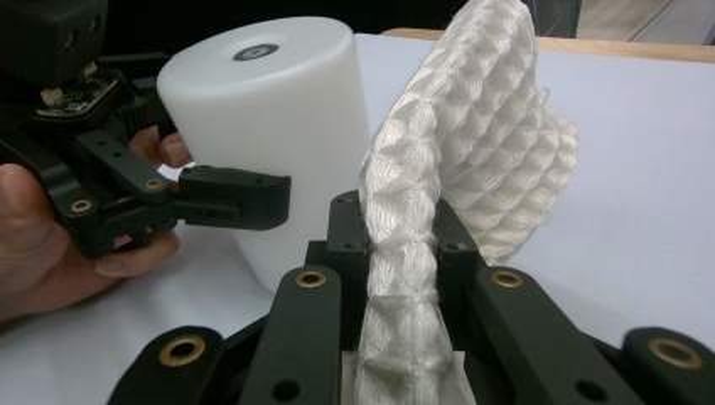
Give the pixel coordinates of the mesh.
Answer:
(473,144)

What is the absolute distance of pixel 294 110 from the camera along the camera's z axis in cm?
13.8

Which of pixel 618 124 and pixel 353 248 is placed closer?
pixel 353 248

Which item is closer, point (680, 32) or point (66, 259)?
point (66, 259)

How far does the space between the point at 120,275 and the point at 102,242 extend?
92 millimetres

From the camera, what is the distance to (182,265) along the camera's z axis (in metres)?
0.248

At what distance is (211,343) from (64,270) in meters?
0.202

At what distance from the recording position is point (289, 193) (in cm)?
15.4

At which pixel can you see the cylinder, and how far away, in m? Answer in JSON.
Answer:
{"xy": [268, 117], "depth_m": 0.137}

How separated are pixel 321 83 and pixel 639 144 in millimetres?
224

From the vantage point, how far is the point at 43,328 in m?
0.230

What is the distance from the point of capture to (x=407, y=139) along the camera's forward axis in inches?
3.37

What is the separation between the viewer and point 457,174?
0.381 feet

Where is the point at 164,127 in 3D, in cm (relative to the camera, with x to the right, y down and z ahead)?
(-10.8, -4.2, 20.5)

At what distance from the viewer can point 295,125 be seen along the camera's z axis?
0.466 feet

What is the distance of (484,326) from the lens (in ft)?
0.220

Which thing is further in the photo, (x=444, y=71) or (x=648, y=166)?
(x=648, y=166)

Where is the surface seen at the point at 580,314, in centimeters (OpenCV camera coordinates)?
(10.0, 5.0, 16.3)

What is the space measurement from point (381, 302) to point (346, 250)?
0.013 meters
